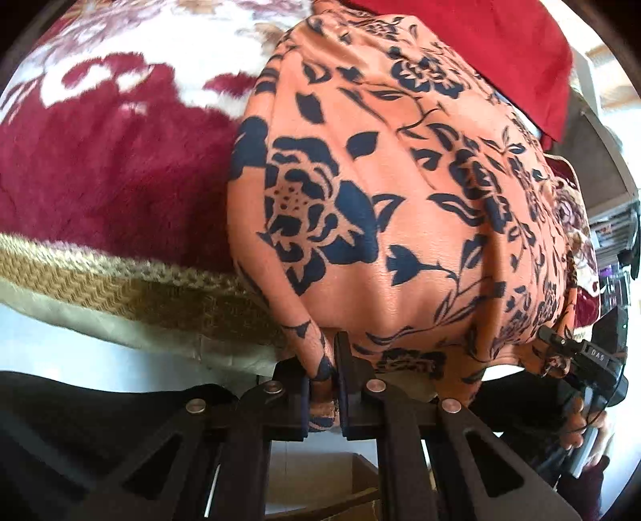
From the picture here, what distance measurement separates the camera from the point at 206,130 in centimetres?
10.6

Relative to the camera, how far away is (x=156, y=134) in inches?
3.70

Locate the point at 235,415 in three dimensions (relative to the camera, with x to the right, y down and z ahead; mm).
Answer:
(-24, 40, 59)

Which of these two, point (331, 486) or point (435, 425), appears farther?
point (331, 486)

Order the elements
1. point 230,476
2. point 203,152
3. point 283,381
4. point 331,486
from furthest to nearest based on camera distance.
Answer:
point 331,486 > point 203,152 > point 283,381 > point 230,476

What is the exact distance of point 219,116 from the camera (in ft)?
0.360

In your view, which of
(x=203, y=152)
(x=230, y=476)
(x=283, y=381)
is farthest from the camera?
(x=203, y=152)

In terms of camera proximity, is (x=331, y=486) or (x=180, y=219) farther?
(x=331, y=486)

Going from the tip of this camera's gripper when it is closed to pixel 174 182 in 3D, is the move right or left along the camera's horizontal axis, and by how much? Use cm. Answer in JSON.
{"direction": "left", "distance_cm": 6.7}

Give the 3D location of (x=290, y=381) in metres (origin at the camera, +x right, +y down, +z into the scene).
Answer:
(-0.010, 0.037, 0.080)

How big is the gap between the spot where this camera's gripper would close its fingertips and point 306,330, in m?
0.051

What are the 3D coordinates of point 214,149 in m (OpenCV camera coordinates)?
(-0.053, -0.063, 0.106)

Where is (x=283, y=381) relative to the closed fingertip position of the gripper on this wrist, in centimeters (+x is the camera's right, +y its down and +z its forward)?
(-1.2, 0.2, -5.1)

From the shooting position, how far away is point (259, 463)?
44 millimetres

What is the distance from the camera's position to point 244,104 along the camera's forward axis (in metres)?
0.117

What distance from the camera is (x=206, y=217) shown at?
4.09 inches

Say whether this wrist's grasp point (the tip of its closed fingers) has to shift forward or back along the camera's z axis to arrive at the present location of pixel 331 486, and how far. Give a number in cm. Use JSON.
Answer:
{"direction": "forward", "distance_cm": 36.3}

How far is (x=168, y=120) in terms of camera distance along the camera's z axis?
9.8 cm

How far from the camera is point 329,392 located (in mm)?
86

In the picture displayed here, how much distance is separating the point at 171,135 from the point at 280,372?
0.127 meters

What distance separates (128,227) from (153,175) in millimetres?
27

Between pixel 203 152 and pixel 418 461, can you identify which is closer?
pixel 418 461

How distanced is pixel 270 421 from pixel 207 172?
10.8cm

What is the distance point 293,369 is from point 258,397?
2.1 centimetres

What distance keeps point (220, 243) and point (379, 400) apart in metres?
0.095

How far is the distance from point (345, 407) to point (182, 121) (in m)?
0.154

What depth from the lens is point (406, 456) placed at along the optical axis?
4.4 cm
